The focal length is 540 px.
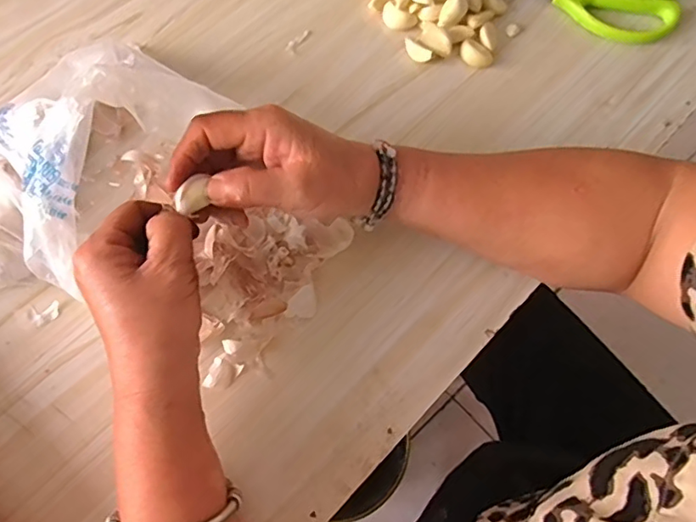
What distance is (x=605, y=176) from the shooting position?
362 mm

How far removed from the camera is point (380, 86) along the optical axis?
0.460 metres

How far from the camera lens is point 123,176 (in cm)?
39.2

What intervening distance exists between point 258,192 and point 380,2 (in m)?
0.264

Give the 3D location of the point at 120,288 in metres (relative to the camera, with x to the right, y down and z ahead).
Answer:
(-0.119, 0.014, 0.273)

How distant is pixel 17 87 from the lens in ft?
1.361

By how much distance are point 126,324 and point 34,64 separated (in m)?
0.289

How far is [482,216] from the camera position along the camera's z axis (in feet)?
1.166

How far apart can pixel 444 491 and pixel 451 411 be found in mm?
568

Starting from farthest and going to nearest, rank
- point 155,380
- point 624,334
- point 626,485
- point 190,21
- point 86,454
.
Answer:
1. point 624,334
2. point 190,21
3. point 86,454
4. point 626,485
5. point 155,380

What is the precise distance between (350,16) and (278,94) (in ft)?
0.334

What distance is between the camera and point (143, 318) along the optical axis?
0.886 ft

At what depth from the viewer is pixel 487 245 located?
1.225 feet

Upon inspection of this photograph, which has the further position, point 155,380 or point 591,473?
point 591,473

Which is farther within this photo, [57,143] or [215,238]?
[215,238]

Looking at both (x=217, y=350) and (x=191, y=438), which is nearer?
(x=191, y=438)

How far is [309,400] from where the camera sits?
36.3 centimetres

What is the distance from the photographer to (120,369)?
27.7cm

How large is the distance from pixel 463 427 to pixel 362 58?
80.0cm

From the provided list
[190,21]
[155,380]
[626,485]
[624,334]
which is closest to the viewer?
[155,380]

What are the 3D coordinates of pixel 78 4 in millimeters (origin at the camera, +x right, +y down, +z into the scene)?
(-234, -223, 451)

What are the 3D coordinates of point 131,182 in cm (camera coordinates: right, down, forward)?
(-16.0, -5.8, 38.6)

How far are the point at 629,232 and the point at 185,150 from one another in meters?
0.282
